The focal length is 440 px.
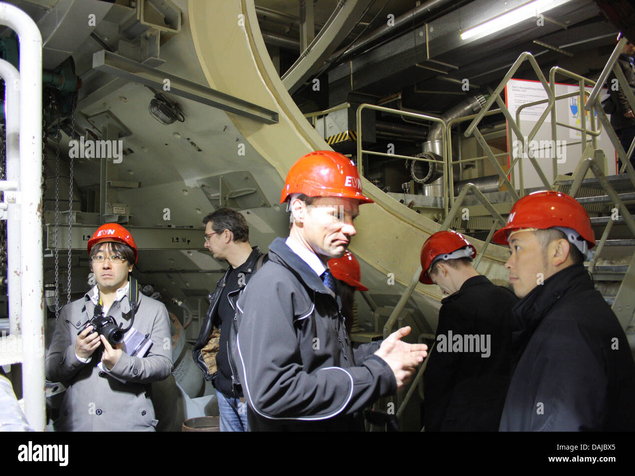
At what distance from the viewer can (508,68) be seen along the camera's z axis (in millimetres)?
9164

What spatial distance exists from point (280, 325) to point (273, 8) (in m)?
8.58

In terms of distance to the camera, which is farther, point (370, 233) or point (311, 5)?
point (311, 5)

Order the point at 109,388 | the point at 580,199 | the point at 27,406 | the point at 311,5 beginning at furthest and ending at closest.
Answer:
the point at 311,5 > the point at 580,199 > the point at 109,388 > the point at 27,406

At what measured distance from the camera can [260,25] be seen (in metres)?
9.00

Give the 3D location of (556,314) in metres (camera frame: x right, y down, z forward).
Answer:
(0.78, 0.25, 1.45)

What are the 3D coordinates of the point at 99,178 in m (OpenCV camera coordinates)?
(-2.42, -0.65, 4.89)

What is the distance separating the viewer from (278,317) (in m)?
1.25

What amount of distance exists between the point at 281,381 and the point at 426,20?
28.0 feet

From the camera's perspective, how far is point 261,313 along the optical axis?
49.2 inches

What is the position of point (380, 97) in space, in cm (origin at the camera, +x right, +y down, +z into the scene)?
(141, -315, 996)

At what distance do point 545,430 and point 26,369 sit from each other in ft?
4.64

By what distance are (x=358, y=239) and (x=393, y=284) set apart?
0.56m

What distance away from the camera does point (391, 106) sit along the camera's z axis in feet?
34.2

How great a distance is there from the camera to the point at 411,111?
1071cm

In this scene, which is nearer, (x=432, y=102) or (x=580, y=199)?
(x=580, y=199)

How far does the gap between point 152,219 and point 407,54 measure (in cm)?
597

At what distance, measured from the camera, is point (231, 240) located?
2722 millimetres

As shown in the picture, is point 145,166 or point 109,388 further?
point 145,166

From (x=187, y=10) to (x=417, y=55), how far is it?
243 inches

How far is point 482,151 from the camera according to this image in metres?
11.7

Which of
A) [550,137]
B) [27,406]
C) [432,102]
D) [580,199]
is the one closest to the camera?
[27,406]

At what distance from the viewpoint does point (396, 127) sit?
10590 mm
